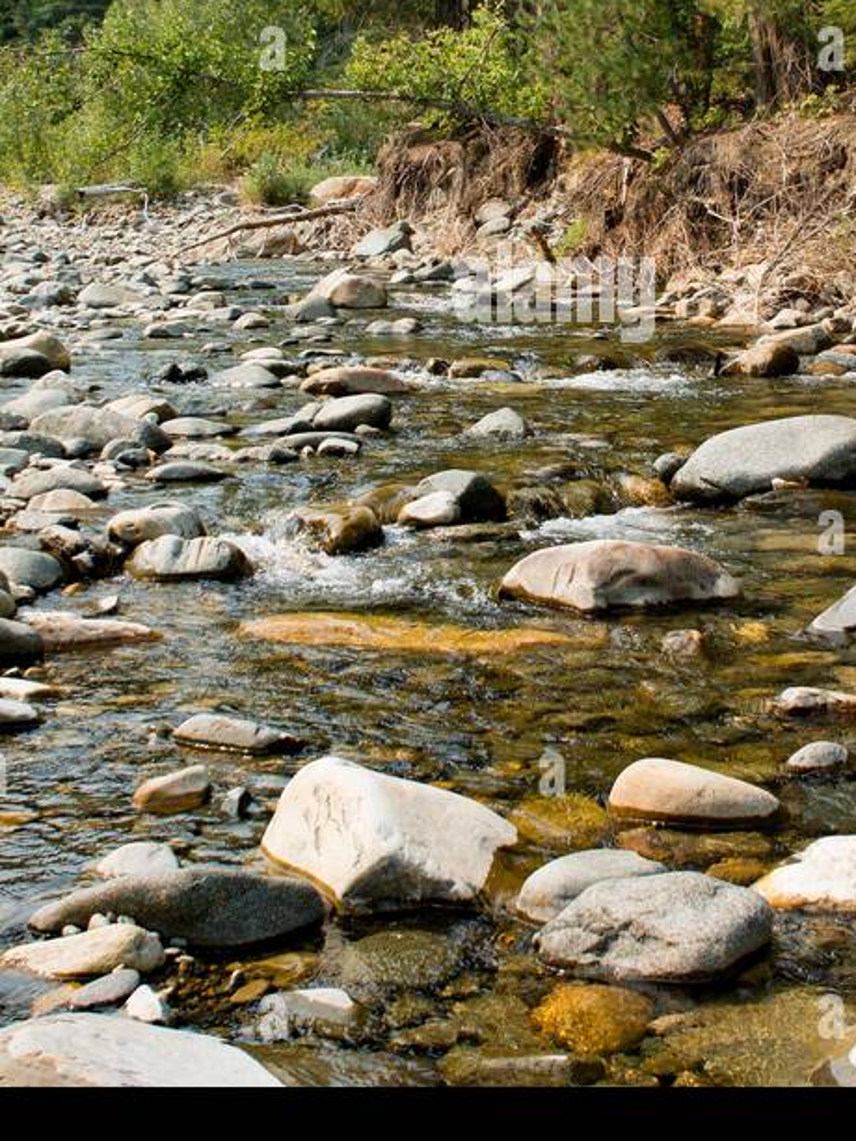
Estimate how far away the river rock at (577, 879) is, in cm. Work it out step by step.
Endpoints: (512, 907), (636, 852)
True size ≈ 33.3 cm
Size in the image = √((636 - 512)² + (907 - 852)²) = 136 px
Focal length ≈ 1560 px
Depth = focal length × true size / size in the image = 1560 × 33.3 / 136 = 382.0 cm
